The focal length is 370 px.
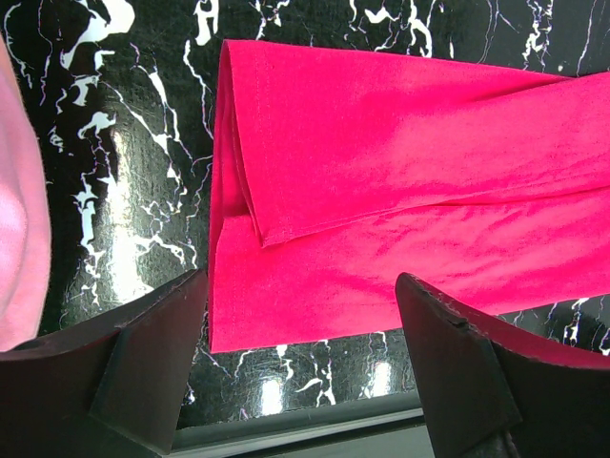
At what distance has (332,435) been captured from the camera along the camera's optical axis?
338 mm

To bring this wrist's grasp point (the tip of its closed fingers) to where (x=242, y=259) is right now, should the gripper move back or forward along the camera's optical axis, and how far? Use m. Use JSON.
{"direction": "forward", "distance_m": 0.105}

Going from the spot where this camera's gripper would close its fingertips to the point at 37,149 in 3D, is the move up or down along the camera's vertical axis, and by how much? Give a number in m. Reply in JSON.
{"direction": "up", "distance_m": 0.054}

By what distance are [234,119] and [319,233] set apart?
0.313 ft

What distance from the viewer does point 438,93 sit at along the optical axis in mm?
264

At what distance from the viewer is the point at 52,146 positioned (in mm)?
209

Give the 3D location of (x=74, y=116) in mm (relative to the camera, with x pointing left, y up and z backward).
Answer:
(131, 65, -208)

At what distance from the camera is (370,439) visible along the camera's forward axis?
1.145 feet

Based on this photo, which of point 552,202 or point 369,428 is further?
point 369,428

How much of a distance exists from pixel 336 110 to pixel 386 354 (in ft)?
0.688

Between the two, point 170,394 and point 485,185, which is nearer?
point 170,394

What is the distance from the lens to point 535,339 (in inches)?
3.27

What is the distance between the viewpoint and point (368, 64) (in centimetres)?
24.4

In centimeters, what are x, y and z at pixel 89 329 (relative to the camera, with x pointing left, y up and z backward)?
(4.9, -2.2, -8.4)

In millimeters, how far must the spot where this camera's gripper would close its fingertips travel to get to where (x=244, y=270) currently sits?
115

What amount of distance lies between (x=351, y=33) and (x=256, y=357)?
0.789ft

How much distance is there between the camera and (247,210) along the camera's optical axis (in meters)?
0.247

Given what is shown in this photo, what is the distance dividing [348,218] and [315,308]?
72 millimetres

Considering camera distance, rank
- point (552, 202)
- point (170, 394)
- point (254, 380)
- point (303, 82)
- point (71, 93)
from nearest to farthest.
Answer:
point (170, 394) < point (71, 93) < point (303, 82) < point (254, 380) < point (552, 202)

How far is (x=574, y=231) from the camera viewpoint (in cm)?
34.0

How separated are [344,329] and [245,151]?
15.6 centimetres

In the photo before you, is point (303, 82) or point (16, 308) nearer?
point (16, 308)

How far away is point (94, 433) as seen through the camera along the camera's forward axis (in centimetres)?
7.0

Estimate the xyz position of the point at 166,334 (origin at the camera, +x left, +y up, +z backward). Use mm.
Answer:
(39, -28, -103)

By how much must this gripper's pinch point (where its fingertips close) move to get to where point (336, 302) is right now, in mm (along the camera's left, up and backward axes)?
(-25, -35, -136)

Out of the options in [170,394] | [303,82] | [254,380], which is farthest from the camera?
[254,380]

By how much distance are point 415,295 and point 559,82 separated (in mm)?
267
